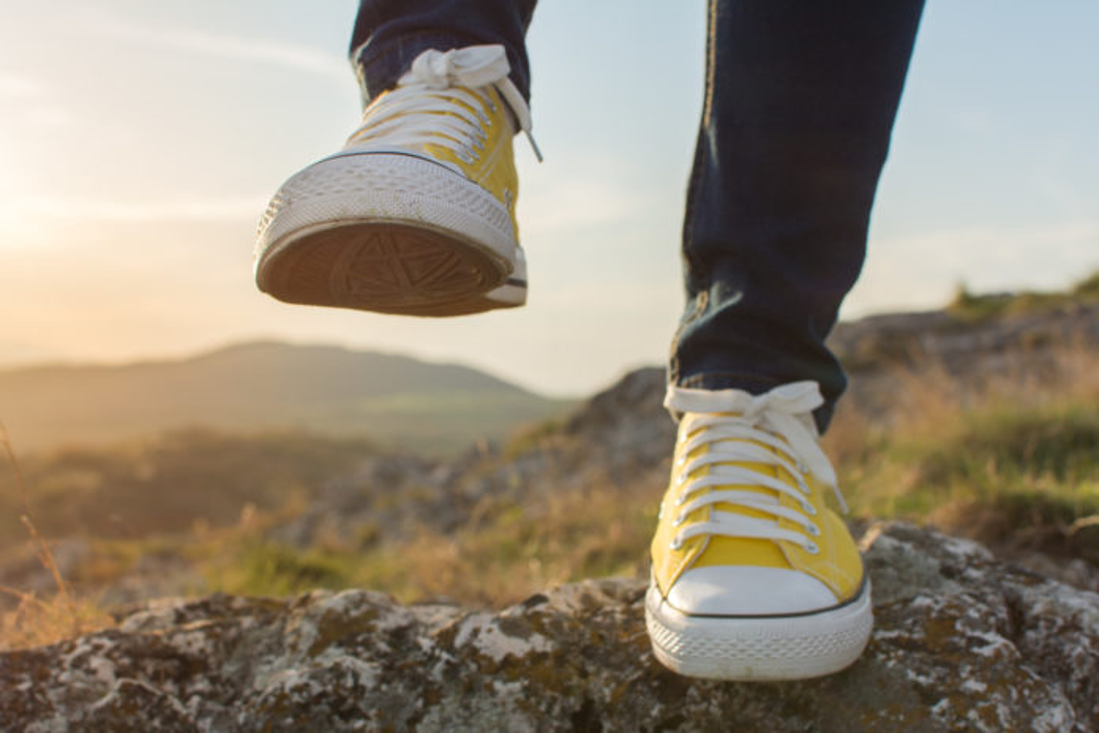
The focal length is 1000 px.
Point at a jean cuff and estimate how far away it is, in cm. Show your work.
Location: (403, 56)
Opposite edges: (352, 65), (513, 63)
Apparent span = √((513 - 352)² + (65 - 63)²) = 161 px
Actual span ≈ 8.2 cm
Depth = focal length · actual span / apparent span = 1000 · 8.2 / 161 = 50.9 cm
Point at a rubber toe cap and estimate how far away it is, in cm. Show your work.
Location: (749, 591)
Opposite edges: (671, 590), (834, 594)
Apparent span = √((834 - 671)² + (594 - 590)²) = 163 px
Actual span ≈ 7.3 cm
Depth = focal length · actual span / apparent span = 1000 · 7.3 / 163 = 44.8 cm
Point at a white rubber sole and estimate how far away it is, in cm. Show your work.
Location: (389, 237)
Opposite edges: (259, 225), (518, 253)
Apparent span = √((518 - 259)² + (253 - 225)²) = 261 px
Actual span ≈ 11.9 cm
Depth = focal length · actual span / apparent span = 1000 · 11.9 / 261 = 45.6 cm
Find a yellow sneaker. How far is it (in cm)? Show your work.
Location: (753, 544)
Opposite edges: (738, 392), (766, 676)
Apparent span = √((766 - 738)² + (676 - 392)²) = 285 px
Actual span ≈ 13.5 cm
Depth = focal length · actual span / apparent span = 1000 · 13.5 / 285 = 47.4 cm
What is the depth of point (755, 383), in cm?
49.9
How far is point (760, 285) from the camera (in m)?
0.485
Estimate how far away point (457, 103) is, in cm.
50.4
